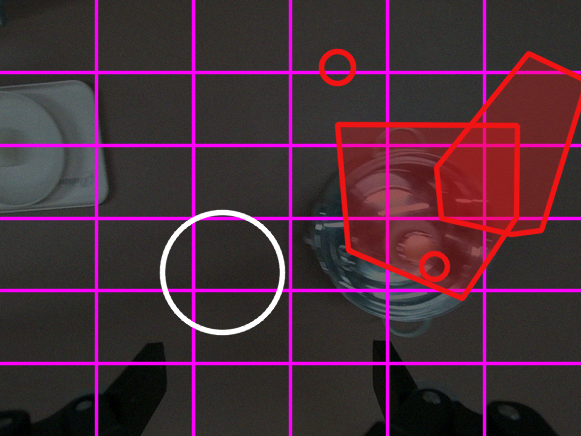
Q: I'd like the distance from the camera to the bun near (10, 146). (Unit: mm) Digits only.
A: 626
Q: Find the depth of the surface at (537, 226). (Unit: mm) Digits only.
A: 603
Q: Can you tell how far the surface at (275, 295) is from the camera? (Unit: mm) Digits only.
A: 649
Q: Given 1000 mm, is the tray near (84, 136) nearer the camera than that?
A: yes
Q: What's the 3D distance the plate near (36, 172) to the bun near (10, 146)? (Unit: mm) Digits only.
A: 61
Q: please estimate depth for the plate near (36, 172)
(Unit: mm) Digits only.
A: 634
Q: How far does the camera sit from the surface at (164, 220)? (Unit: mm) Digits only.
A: 639
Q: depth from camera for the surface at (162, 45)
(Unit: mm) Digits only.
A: 593
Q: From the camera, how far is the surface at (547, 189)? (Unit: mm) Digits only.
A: 592
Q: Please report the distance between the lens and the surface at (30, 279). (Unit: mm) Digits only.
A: 670
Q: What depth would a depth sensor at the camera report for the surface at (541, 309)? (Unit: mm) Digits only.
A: 624
